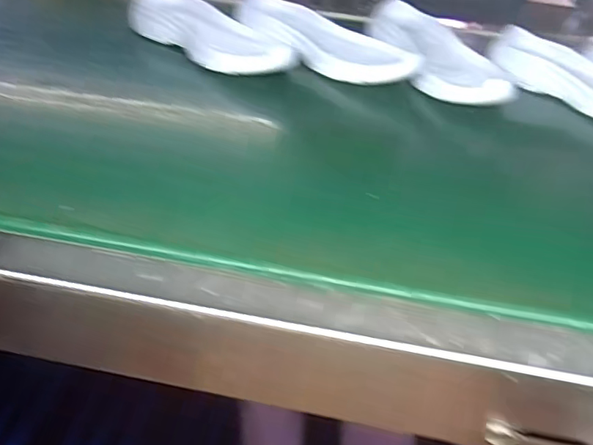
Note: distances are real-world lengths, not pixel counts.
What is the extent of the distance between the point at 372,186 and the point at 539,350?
0.34m

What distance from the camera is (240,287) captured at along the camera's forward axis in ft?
1.04

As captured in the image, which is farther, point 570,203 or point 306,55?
point 306,55

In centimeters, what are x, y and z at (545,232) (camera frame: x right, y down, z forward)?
(26.8, 1.1, 57.3)

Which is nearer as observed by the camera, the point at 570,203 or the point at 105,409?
the point at 570,203

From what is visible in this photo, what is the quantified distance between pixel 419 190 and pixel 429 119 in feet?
0.27

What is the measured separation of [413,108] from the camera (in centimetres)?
62.0

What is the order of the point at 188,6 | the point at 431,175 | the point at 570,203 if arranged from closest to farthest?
the point at 570,203 → the point at 431,175 → the point at 188,6

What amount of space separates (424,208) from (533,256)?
0.13m

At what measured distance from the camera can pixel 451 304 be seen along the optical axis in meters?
0.33

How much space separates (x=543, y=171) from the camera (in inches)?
22.52

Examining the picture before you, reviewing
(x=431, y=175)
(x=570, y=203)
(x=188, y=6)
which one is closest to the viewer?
(x=570, y=203)

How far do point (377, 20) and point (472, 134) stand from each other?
0.24 metres

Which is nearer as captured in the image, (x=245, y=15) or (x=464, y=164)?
(x=464, y=164)

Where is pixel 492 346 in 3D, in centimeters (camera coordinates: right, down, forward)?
(11.1, 7.0, 30.1)

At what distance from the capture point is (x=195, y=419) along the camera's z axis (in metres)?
0.68

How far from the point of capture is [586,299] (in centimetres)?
54.8

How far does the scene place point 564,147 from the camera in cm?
56.5

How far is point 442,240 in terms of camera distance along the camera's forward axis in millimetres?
617

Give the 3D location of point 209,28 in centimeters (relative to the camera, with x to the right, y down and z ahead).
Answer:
(-10.9, -24.3, 65.2)

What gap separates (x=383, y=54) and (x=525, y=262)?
0.983 feet

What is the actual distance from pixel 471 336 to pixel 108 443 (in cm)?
53.4

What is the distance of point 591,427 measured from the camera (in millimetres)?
681
